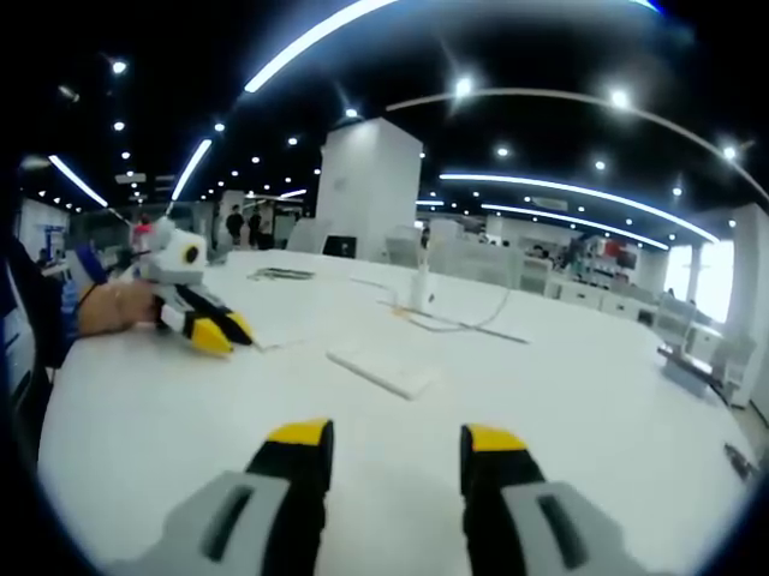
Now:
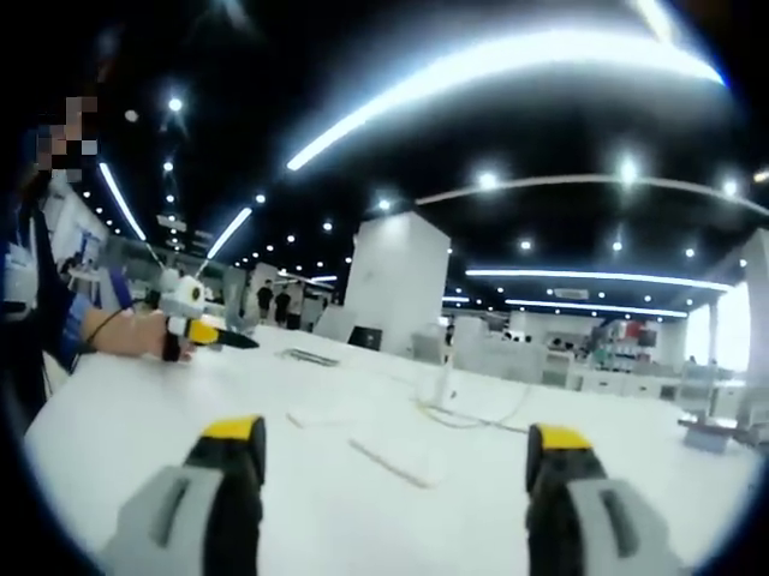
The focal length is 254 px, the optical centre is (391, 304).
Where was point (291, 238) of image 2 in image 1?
[256, 159]
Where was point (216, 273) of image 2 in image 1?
[184, 211]
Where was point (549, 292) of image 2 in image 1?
[527, 199]
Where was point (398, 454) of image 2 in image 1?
[380, 364]
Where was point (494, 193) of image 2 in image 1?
[471, 100]
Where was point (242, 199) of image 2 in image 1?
[200, 132]
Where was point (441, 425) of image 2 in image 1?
[421, 330]
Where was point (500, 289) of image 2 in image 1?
[476, 194]
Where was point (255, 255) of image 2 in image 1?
[220, 183]
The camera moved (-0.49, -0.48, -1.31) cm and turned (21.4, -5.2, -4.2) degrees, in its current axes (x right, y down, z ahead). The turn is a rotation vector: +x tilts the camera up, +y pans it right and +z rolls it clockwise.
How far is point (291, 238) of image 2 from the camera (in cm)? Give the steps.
Same point in image 1: (256, 159)
Lens distortion: too large to triangulate
Estimated depth ~ 524.9 cm
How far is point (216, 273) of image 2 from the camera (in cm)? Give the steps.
Same point in image 1: (184, 211)
Lens distortion: too large to triangulate
Estimated depth ~ 515.2 cm
